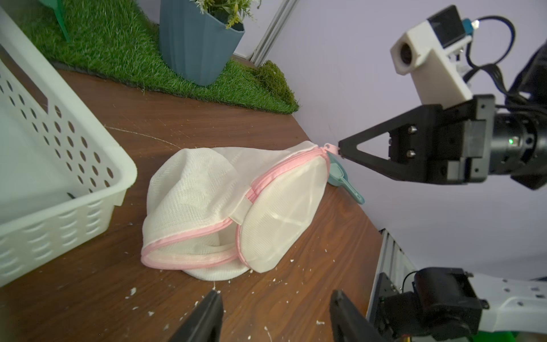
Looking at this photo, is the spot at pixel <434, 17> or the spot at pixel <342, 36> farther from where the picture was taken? The spot at pixel <342, 36>
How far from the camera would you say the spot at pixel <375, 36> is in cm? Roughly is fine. ~48 centimetres
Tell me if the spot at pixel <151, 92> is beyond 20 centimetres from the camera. Yep
